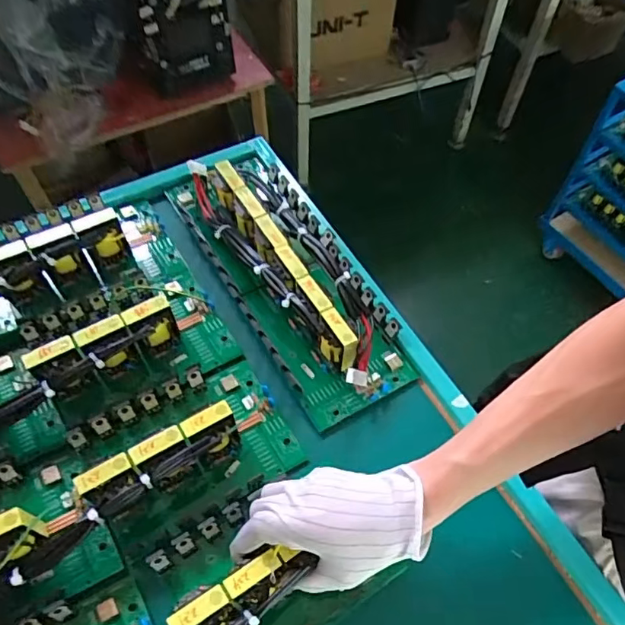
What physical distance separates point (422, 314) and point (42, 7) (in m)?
1.276

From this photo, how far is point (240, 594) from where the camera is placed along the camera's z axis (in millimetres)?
371

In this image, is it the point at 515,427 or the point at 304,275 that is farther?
the point at 304,275

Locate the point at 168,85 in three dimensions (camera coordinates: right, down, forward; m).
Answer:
(-0.321, -0.498, 1.326)

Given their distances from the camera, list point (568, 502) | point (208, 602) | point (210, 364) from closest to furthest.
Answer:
point (208, 602)
point (568, 502)
point (210, 364)

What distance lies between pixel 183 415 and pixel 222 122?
1.137 meters

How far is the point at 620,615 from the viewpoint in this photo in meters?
0.405

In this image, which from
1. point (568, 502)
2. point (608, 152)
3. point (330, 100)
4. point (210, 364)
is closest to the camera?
point (568, 502)

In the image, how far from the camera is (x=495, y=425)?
0.388 meters

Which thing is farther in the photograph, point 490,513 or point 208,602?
point 490,513

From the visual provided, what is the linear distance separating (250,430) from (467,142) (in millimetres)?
2006

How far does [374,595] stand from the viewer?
1.456ft

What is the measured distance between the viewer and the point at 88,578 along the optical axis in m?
0.424

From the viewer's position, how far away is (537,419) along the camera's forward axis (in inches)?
14.75

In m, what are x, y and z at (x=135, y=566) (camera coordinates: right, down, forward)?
(-0.149, 0.217, 0.429)

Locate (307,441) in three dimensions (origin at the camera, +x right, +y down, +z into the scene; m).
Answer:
(-0.004, 0.126, 0.496)

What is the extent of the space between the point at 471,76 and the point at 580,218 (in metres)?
0.641

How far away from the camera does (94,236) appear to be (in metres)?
0.579

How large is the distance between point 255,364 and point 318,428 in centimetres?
9.6

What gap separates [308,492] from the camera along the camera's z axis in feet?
1.286

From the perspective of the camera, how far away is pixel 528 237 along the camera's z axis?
1.929 m

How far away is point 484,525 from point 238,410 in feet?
0.850

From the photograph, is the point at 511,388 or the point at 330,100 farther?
the point at 330,100
